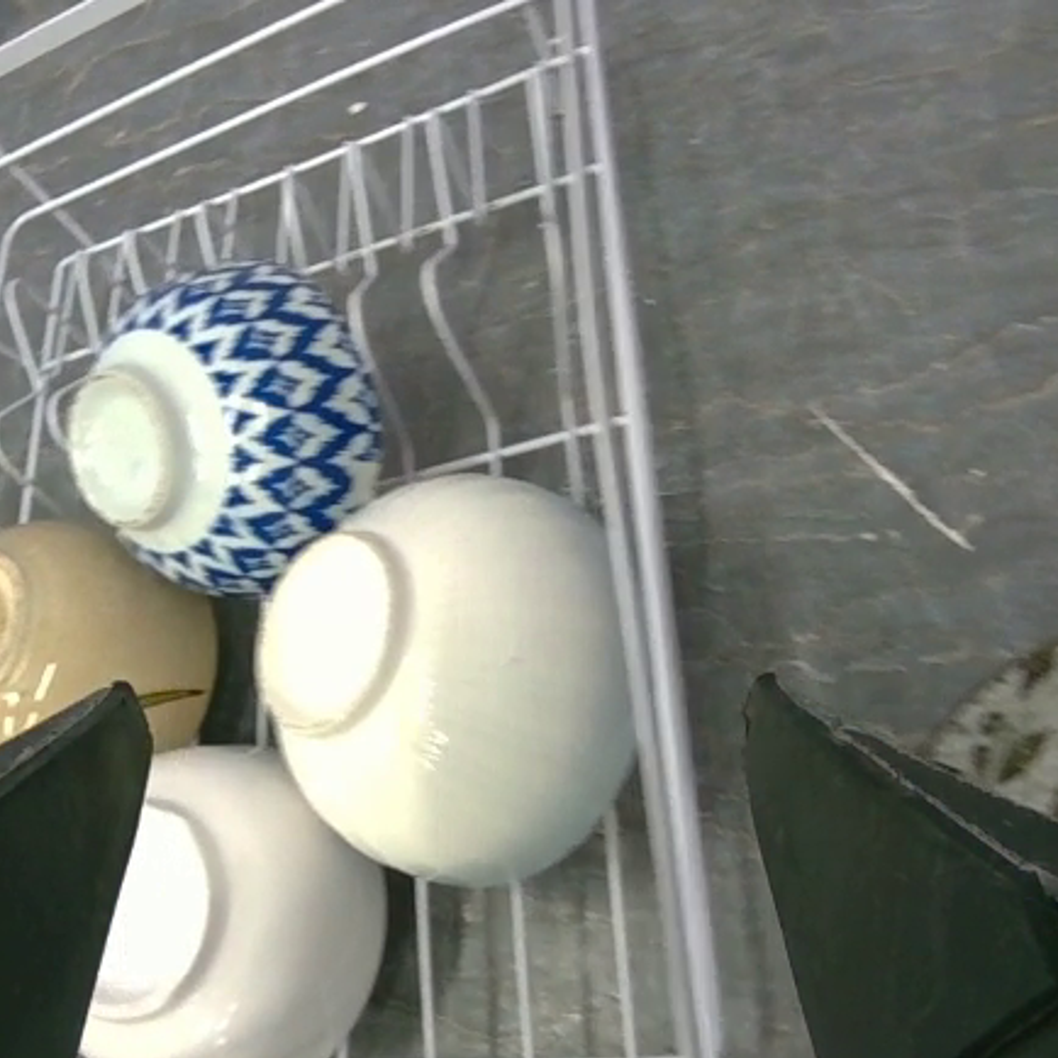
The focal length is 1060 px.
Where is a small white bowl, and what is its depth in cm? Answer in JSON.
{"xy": [440, 635], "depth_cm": 25.6}
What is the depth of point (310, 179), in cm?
48.7
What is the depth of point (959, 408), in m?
0.320
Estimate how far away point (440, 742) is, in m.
0.254
